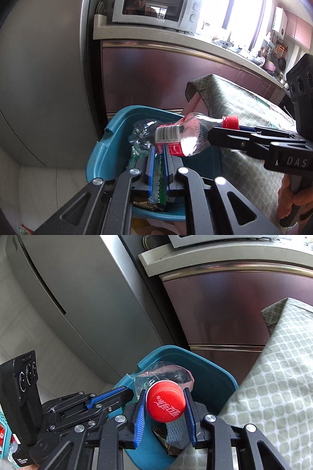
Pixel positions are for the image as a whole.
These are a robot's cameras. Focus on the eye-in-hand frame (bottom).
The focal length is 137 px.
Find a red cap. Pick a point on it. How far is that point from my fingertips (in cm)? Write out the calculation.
Where the fingertips would meet: pixel (165, 397), depth: about 12.9 cm
Red cap: pixel (165, 404), depth: about 9.6 cm
Ahead = object depth - fingertip depth = 9.6 - 12.9 = -3.3 cm
Right of the fingertips: about 0.0 cm
Down from the fingertips: about -0.5 cm
Straight-line distance = sqrt(ahead^2 + right^2 + down^2) = sqrt((-3.3)^2 + 0.0^2 + (-0.5)^2) = 3.3 cm
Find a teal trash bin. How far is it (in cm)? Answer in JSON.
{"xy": [210, 365], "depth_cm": 20.6}
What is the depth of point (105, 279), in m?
0.335
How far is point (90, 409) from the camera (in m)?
0.126
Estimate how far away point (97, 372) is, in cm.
115.1
